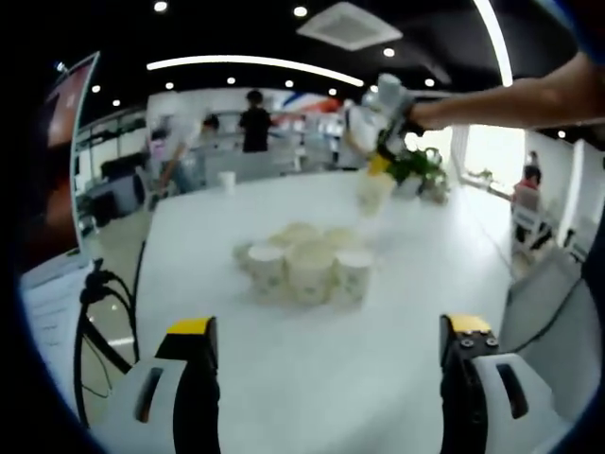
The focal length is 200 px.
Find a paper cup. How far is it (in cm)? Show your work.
Position in the image: (354, 264)
Edge pixels: (337, 276), (370, 276)
Apparent size = 370 - 337 = 33 px
True size ≈ 4.7 cm
Distance from the camera = focal length × true size / apparent size = 200 × 4.7 / 33 = 28.5 cm
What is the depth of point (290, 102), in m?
4.56
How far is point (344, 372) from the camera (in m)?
0.20
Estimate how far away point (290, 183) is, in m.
1.05
